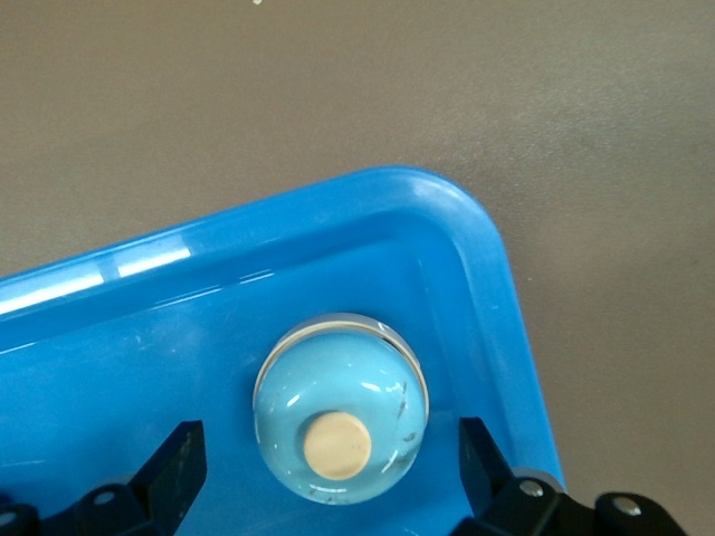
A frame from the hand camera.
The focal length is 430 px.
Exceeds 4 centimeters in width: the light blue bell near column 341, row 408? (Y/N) Y
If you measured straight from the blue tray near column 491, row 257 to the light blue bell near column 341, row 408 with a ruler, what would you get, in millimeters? 64 millimeters
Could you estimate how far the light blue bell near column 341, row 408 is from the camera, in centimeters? 13.0 centimeters
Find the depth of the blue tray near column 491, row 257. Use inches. 5.2 inches
